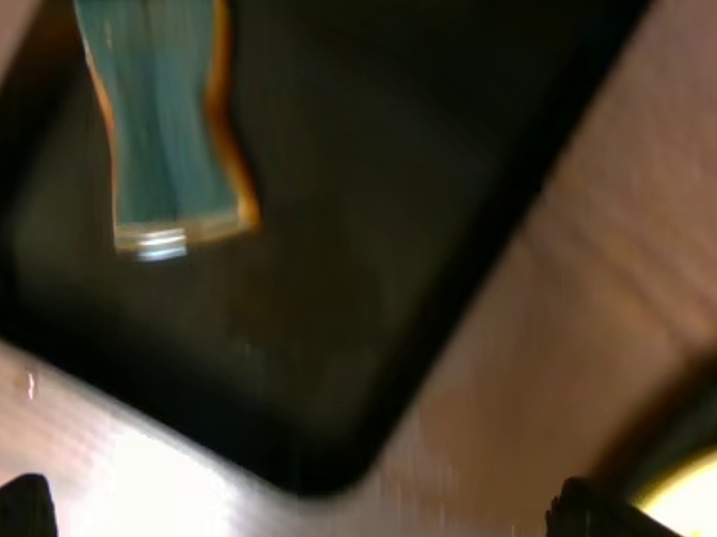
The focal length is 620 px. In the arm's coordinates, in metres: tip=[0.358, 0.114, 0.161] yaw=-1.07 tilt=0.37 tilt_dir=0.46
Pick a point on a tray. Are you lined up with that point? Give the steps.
Tray: at (422, 54)
Going straight down, the gripper lands at: (295, 337)
Offset right in the picture ≈ 0.051 m
Offset up in the picture ≈ 0.118 m
Picture right, in the arm's axes = (cos(yaw), sin(yaw)) = (cos(-1.07), sin(-1.07)) = (0.480, -0.877)
Picture up, in the arm's axes = (-sin(yaw), cos(yaw)) = (0.877, 0.480)
Move = offset right * picture right + offset up * picture up = 0.051 * (0.480, -0.877) + 0.118 * (0.877, 0.480) = (0.128, 0.012) m
Goal = tip + move = (0.358, 0.114) + (0.128, 0.012) = (0.486, 0.126) m
Distance to move = sqrt(0.128^2 + 0.012^2) = 0.129 m
Lined up (within 0.02 m)? 0.129 >= 0.02, so no
